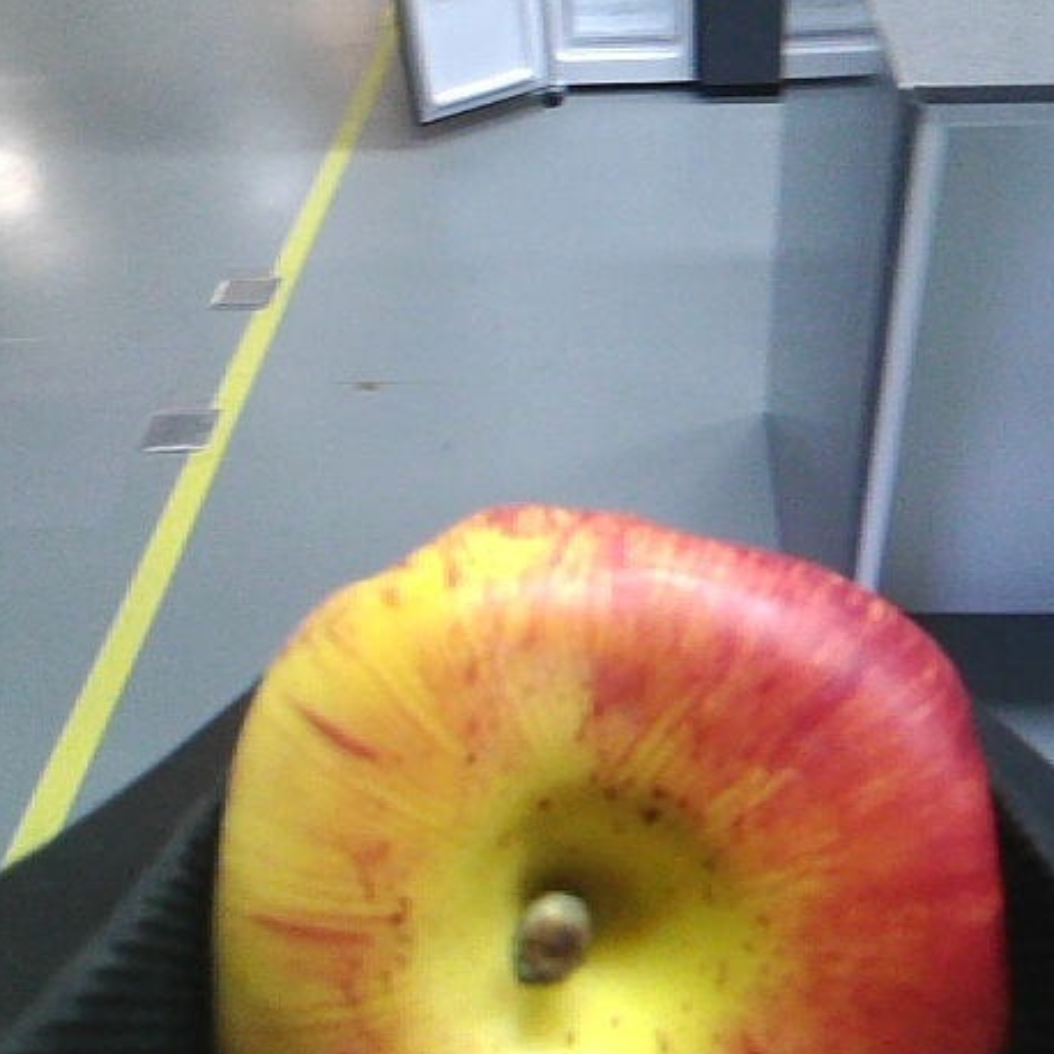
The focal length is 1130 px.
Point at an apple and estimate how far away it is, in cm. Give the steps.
Position in the image: (601, 788)
Edges: (228, 785), (986, 785)
Apparent span = 986 - 228 = 758 px
Actual span ≈ 5.8 cm
Depth = focal length × actual span / apparent span = 1130 × 5.8 / 758 = 8.6 cm
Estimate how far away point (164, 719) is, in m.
1.579
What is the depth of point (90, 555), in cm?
182.5
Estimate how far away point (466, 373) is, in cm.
214.4
